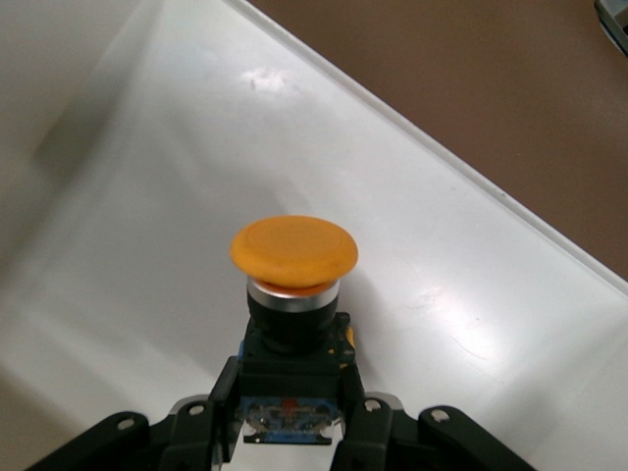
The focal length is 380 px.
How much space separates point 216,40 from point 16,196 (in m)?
0.11

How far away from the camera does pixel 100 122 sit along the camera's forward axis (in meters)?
0.17

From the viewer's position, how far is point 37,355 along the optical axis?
0.532 ft

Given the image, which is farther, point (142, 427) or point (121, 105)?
point (121, 105)

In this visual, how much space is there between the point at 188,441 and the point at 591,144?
1.373 ft

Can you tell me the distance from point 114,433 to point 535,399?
153 millimetres

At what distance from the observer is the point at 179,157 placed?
0.17 meters

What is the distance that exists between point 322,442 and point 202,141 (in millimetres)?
131

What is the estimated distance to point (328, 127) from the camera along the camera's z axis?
0.16 m

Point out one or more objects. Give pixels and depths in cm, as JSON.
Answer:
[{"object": "white drawer floor", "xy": [147, 196], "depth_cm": 17.0}]

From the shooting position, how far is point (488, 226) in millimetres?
155

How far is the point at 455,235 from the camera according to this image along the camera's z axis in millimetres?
159

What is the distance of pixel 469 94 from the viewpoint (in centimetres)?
36.2

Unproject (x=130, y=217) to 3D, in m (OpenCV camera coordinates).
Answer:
(-0.084, -0.009, 0.170)

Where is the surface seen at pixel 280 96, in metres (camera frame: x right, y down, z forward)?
(-0.015, -0.060, 0.161)

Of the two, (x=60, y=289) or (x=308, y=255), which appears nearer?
(x=308, y=255)

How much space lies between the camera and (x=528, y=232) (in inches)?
6.02
